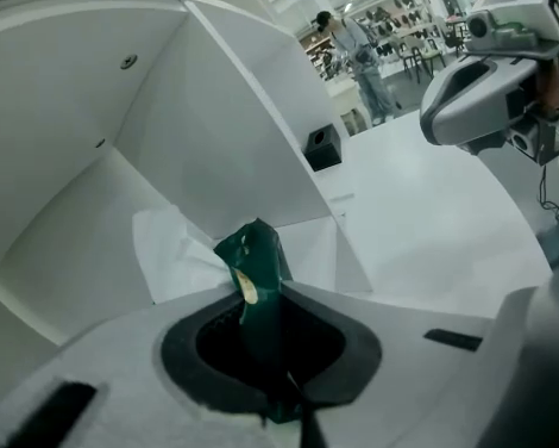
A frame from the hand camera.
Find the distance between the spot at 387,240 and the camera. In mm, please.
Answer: Roughly 407 millimetres
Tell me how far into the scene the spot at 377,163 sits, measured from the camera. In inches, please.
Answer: Roughly 22.5 inches
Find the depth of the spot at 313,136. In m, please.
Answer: Roughly 0.737 metres
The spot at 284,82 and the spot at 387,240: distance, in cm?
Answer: Roughly 71.4 centimetres
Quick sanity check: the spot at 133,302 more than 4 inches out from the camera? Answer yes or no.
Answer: Yes
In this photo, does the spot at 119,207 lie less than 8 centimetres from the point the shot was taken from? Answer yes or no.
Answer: No
